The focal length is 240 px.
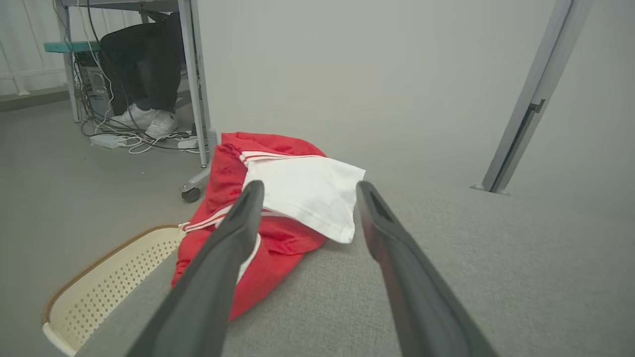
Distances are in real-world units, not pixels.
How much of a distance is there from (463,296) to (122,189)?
1.288 meters

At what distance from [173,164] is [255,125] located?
639 millimetres

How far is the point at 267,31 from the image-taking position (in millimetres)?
740

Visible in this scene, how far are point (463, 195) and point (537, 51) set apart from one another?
397 mm

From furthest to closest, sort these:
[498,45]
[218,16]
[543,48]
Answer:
[218,16]
[498,45]
[543,48]

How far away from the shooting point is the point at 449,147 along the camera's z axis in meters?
0.699

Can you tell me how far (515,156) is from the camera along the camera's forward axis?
0.598 metres

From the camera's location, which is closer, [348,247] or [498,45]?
[348,247]

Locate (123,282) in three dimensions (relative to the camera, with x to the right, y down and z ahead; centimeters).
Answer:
(-52.1, 29.9, 63.8)

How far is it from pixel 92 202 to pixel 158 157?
0.422 meters

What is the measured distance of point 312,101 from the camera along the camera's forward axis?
79.1 centimetres

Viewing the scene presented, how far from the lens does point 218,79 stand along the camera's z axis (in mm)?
877

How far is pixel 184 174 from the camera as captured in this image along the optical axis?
1194 millimetres

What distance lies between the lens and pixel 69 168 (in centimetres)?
119.2

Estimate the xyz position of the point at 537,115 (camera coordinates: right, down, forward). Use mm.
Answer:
(512, -132, 545)

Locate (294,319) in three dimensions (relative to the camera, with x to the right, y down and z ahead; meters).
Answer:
(-0.019, 0.129, 0.213)

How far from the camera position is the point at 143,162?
1272mm

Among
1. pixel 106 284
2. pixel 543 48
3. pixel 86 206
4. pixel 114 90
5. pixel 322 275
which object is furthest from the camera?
pixel 114 90

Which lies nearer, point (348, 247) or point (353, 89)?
point (348, 247)

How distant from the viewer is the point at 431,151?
0.729 meters

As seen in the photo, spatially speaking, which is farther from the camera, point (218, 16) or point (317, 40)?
point (218, 16)

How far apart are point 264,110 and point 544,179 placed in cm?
84.6

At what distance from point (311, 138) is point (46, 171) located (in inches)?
54.70
